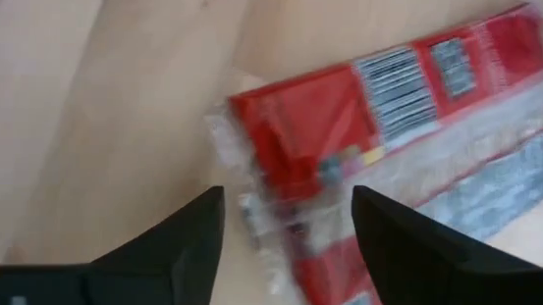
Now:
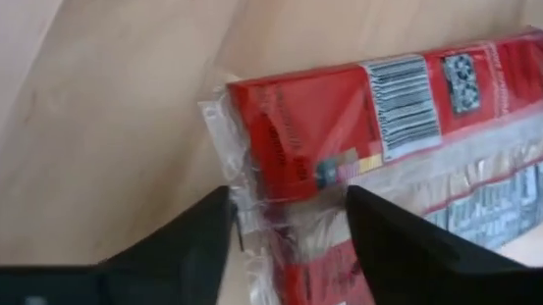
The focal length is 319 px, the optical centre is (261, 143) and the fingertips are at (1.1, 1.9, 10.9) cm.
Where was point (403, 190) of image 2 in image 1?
[409, 177]
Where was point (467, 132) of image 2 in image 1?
[466, 113]
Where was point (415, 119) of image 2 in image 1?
[411, 108]
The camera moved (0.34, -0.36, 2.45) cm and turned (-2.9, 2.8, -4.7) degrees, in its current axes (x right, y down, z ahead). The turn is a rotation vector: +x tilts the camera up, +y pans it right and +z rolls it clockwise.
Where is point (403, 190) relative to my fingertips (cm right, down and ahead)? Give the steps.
Same point in image 1: (409, 177)
Lens distortion: small
Corrected for the turn = (409, 177) rotated by (2.9, -2.8, 4.7) degrees = (387, 171)
Shift in y = 171 − 190 = -19 px
Pixels from centre = 171 − 143 = 28 px
Depth = (focal length × move down − pixels from centre × move ahead) ÷ shift = (319 × (-0.36) − 28 × 2.45) ÷ (-19) = (-114.84 − 68.6) ÷ (-19) = -183.44 ÷ (-19) = 9.7 cm
Right of the camera = (x − centre x) × depth ÷ focal length = (403 − 261) × 9.7 ÷ 319 = 4.3 cm
Down from the camera = (y − centre y) × depth ÷ focal length = (190 − 143) × 9.7 ÷ 319 = 1.4 cm
From the fingertips = (right, down, depth) − fingertips = (4.3, 1.4, 9.7) − (1.1, 1.9, 10.9) = (3.2, -0.5, -1.2) cm
Between the fingers? maybe
